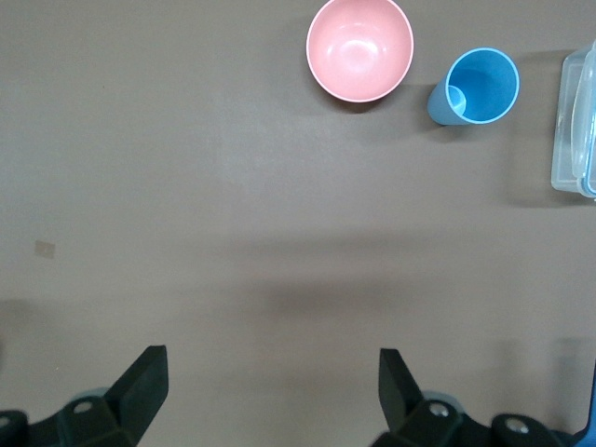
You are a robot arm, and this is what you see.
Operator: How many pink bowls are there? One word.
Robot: One
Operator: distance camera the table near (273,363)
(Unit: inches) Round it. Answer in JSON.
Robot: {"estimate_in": 22}
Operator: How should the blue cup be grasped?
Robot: Gently, by its rim or sides
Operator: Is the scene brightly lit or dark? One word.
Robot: Bright
